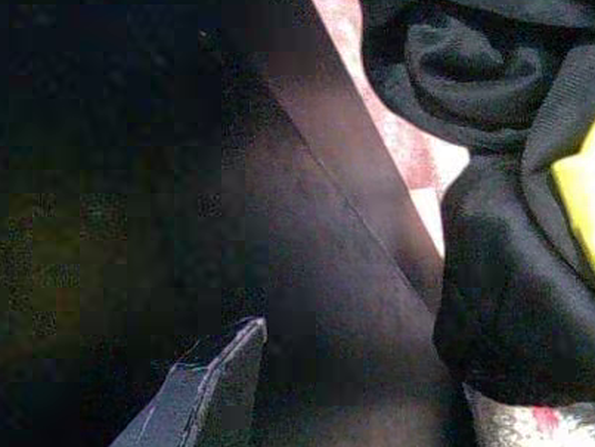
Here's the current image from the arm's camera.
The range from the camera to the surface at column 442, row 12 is 18.0 cm.
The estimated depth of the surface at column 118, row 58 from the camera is 15.5 cm.
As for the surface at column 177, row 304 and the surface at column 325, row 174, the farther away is the surface at column 325, row 174.
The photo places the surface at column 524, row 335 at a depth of 20.0 cm.
